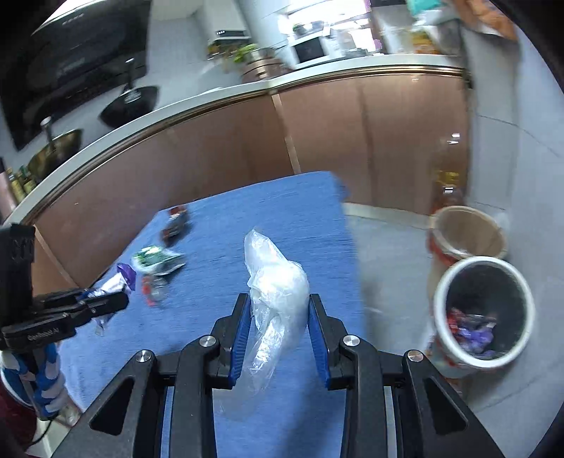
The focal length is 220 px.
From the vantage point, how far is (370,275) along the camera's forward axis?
0.79 metres

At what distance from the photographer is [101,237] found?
0.52m

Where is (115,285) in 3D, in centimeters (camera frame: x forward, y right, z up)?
(16.3, -15.7, -3.9)

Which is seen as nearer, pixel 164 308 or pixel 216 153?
pixel 164 308

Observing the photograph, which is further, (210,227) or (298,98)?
(298,98)

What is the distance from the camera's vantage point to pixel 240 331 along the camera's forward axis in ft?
0.28

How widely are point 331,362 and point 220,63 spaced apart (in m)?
1.77

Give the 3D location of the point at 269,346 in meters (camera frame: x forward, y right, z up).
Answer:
(0.094, -0.004, -0.048)

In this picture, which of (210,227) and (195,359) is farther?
(210,227)

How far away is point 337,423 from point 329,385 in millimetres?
111

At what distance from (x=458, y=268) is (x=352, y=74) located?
795 millimetres

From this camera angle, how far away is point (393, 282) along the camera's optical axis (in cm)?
72.4

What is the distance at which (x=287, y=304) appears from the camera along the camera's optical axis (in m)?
0.10

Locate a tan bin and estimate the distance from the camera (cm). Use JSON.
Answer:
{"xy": [464, 231], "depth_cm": 55.0}

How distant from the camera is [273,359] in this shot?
0.09 meters

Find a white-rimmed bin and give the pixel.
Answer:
(483, 311)

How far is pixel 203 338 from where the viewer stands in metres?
0.08

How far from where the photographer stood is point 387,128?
27.78 inches

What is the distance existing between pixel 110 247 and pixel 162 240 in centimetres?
27.2

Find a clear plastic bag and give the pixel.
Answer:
(276, 303)
